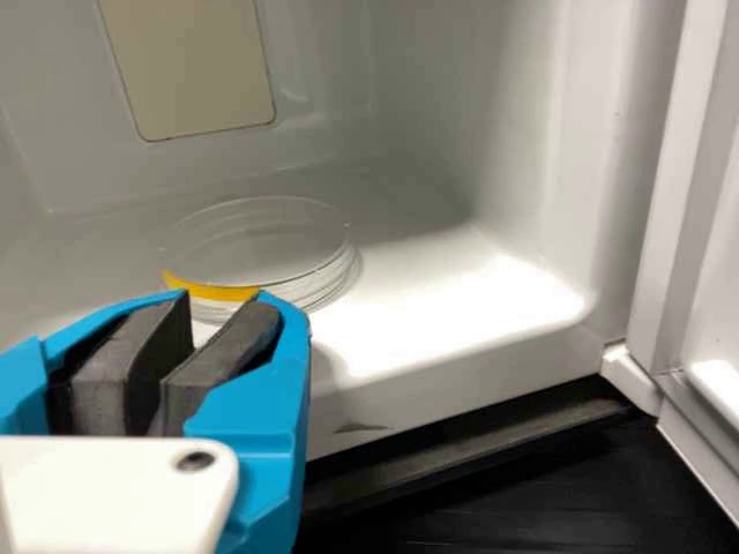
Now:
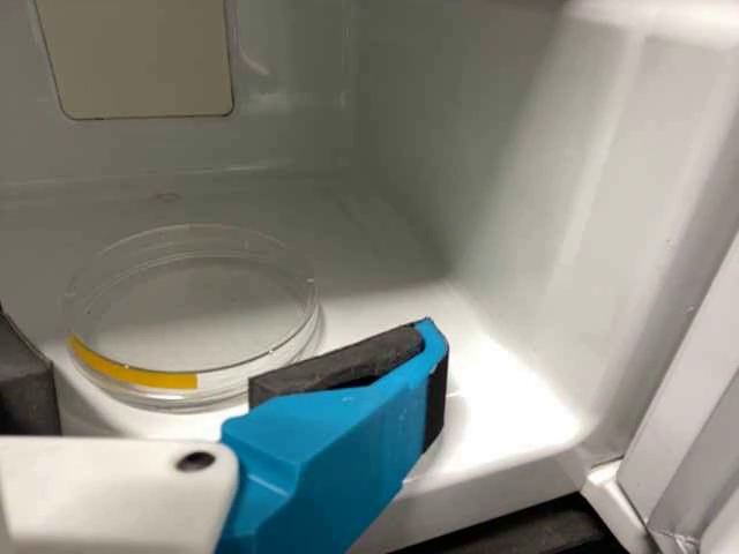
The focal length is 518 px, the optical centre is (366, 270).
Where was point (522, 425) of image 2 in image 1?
[533, 310]
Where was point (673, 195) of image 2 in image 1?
[611, 74]
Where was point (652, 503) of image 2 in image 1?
[651, 351]
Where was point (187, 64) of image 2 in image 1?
[234, 81]
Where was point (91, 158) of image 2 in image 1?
[166, 170]
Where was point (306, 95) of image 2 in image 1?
[336, 94]
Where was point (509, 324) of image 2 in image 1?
[520, 239]
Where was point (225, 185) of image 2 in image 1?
[275, 180]
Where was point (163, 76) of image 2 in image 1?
[216, 94]
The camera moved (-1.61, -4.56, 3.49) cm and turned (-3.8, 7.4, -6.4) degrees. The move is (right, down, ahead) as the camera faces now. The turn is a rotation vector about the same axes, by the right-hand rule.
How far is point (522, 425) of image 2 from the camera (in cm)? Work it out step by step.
In image 1: (533, 310)
Lens distortion: small
Corrected for the turn = (533, 310) rotated by (3.8, -7.4, 6.4) degrees = (458, 289)
Disparity in y = 289 − 425 = -136 px
Pixels from centre = 289 − 270 = 19 px
Depth = (focal length × move down − pixels from centre × move ahead) / disparity = (518 × (-4.56) − 19 × 3.49) / (-136) = (-2362.08 − 66.31) / (-136) = -2428.39 / (-136) = 17.9 cm
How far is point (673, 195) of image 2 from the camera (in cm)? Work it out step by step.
In image 1: (611, 74)
Lens distortion: small
Corrected for the turn = (611, 74) rotated by (3.8, -7.4, 6.4) degrees = (560, 70)
Disparity in y = 70 − 195 = -125 px
Pixels from centre = 70 − 270 = -200 px
Depth = (focal length × move down − pixels from centre × move ahead) / disparity = (518 × (-4.56) − (-200) × 3.49) / (-125) = (-2362.08 − (-698)) / (-125) = -1664.08 / (-125) = 13.3 cm
